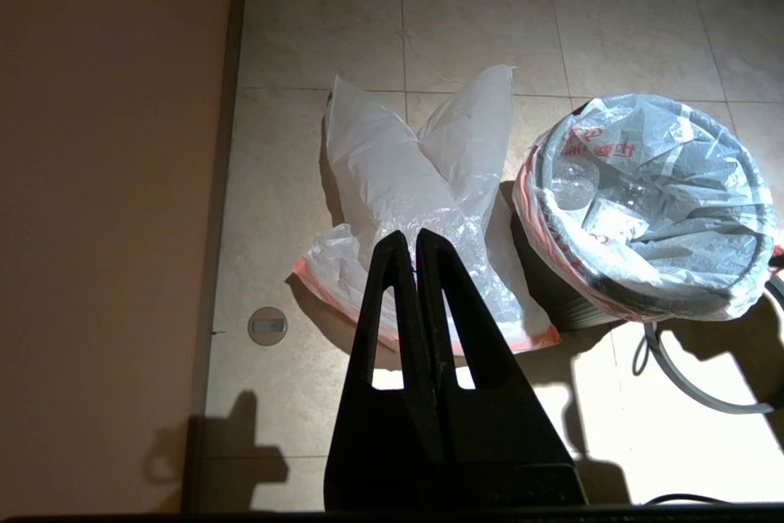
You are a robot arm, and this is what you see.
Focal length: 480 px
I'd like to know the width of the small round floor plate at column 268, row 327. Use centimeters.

6.2cm

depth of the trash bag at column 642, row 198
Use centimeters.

66.2cm

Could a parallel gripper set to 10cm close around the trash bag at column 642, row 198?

nope

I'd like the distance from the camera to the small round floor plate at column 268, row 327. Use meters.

0.763m

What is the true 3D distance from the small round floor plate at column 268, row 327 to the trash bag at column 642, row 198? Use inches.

22.8in

